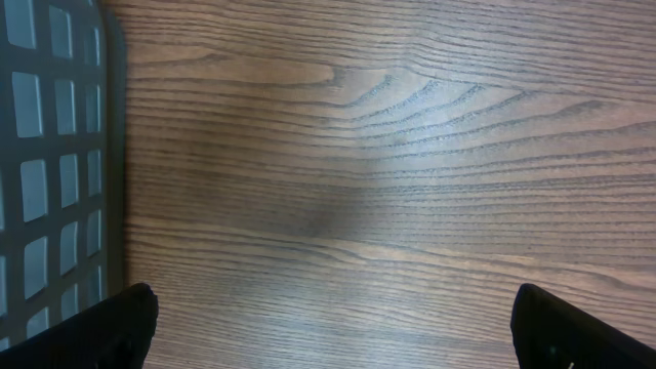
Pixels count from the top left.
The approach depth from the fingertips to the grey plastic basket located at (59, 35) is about 9.7 cm.
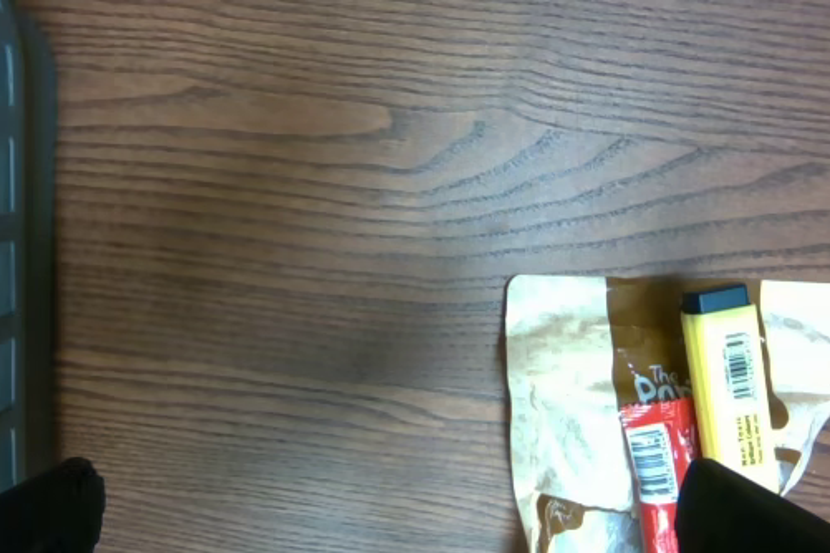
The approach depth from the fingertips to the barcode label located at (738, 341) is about 10.5 cm.
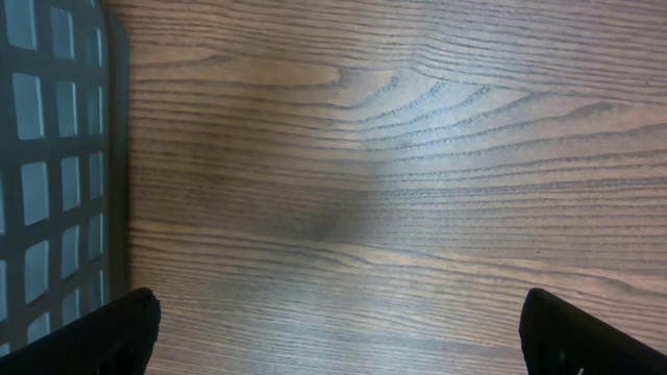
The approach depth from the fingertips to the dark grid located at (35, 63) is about 7.6 cm.
